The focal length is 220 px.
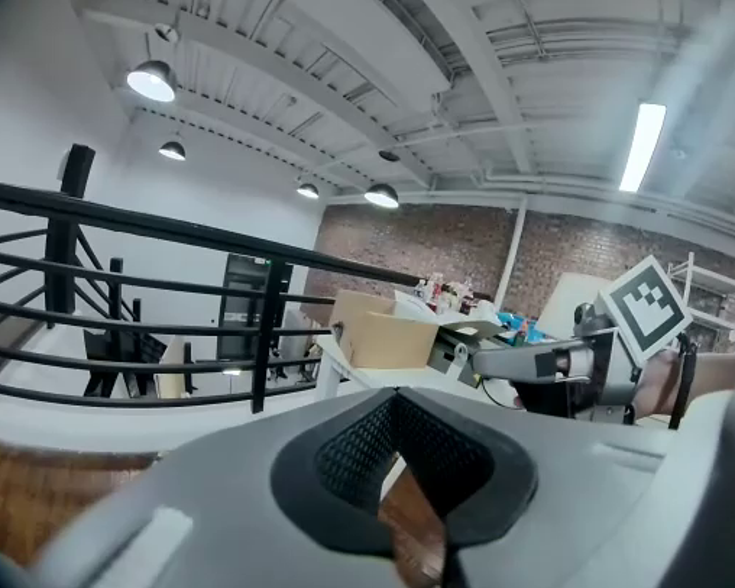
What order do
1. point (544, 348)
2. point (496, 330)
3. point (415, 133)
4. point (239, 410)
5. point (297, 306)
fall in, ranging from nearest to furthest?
point (544, 348)
point (496, 330)
point (239, 410)
point (415, 133)
point (297, 306)

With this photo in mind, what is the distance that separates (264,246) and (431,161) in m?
3.665

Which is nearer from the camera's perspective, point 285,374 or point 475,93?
point 475,93

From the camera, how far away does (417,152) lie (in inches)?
127.95

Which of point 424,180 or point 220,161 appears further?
point 220,161

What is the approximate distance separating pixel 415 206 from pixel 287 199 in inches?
145.18

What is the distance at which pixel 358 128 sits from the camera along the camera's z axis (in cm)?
253.5

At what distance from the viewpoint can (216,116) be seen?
107.84 inches

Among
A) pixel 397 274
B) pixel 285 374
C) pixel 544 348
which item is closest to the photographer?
pixel 544 348

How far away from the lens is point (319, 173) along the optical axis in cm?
557.3

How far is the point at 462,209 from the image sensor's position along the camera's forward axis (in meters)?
3.437

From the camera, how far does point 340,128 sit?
3117 millimetres

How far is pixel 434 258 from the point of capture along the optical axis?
12.360 feet

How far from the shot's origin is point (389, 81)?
1.562 meters

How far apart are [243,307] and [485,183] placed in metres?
6.703

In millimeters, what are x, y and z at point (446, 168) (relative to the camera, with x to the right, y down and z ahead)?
(1407, -2291, 3470)

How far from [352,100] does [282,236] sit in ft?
14.292

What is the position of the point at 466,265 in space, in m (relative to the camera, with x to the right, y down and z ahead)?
(1.611, -0.456, 3.321)

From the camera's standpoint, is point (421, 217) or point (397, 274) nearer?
point (397, 274)

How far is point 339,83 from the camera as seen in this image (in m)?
2.022

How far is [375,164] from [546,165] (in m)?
3.246

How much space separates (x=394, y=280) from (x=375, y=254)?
349.7 cm

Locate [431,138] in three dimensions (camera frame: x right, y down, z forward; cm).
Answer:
(71.7, -181.2, 212.6)
